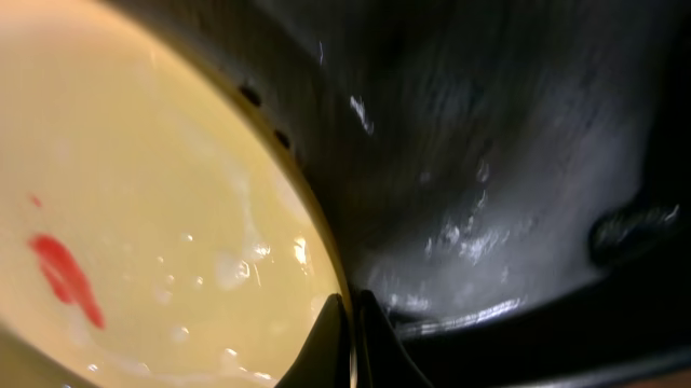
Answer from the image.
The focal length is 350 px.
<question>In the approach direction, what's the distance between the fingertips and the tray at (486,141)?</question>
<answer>0.9 cm</answer>
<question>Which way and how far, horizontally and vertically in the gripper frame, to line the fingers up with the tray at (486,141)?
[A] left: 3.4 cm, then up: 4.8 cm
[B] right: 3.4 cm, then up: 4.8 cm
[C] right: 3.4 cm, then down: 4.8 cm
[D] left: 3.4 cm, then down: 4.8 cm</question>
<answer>[B] right: 3.4 cm, then up: 4.8 cm</answer>
